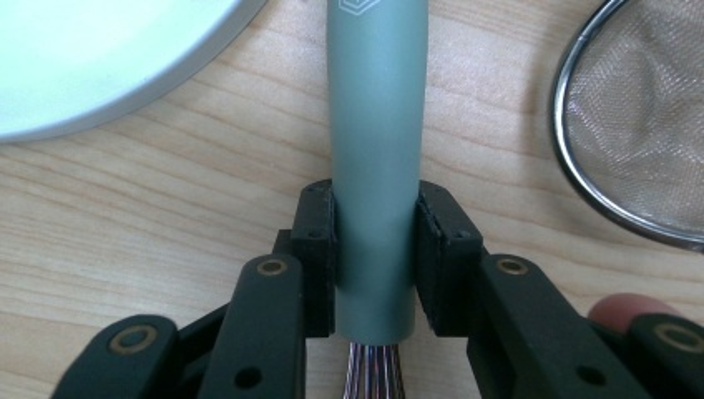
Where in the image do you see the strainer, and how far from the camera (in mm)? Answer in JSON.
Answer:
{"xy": [640, 125], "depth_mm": 107}

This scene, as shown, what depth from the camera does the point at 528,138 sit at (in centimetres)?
10.7

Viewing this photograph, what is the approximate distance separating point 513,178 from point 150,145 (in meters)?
0.11

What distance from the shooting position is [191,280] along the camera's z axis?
0.11 metres

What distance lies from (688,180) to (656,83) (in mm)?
31

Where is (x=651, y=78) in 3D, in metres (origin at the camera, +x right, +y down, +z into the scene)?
(0.088, -0.035, 0.105)

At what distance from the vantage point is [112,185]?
0.11 m

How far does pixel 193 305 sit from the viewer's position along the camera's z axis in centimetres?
11.4

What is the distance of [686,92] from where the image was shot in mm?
105

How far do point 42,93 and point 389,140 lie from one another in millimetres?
91

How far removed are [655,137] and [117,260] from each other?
168mm

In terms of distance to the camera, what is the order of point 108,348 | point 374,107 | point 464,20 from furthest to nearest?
point 464,20, point 374,107, point 108,348

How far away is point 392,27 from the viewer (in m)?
0.07

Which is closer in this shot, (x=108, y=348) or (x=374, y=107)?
(x=108, y=348)

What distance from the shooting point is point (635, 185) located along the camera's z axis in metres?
0.11

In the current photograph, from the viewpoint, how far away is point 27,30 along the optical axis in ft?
0.30

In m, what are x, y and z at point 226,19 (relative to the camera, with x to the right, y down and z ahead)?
(-0.032, -0.046, 0.091)

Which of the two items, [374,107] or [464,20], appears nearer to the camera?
[374,107]
